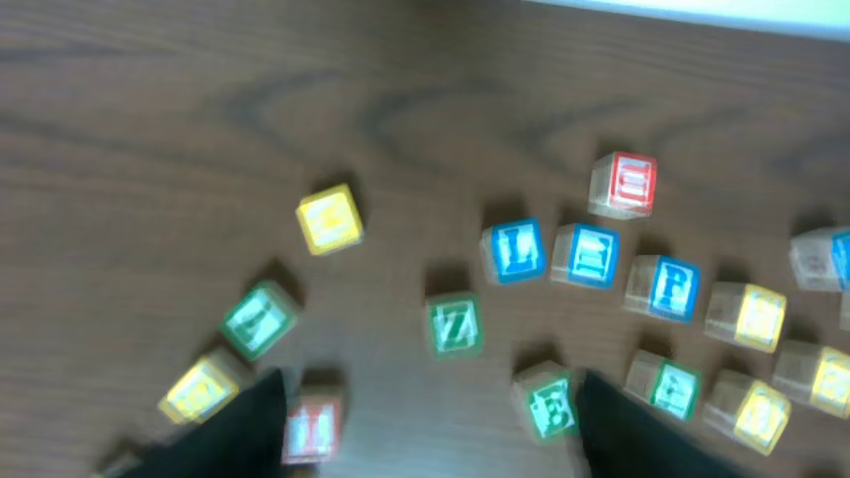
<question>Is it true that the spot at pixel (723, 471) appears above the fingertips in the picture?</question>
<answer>no</answer>
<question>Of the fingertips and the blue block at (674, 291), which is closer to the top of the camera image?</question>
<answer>the blue block at (674, 291)</answer>
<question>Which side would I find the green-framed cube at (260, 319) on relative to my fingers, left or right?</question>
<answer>left</answer>
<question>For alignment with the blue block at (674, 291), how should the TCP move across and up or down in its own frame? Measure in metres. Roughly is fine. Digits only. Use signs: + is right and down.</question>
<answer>0.16, 0.08</answer>
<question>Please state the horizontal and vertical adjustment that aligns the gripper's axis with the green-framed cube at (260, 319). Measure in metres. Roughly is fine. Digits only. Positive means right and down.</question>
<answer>-0.10, 0.08</answer>
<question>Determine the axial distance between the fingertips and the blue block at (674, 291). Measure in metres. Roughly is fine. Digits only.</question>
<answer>0.16</answer>
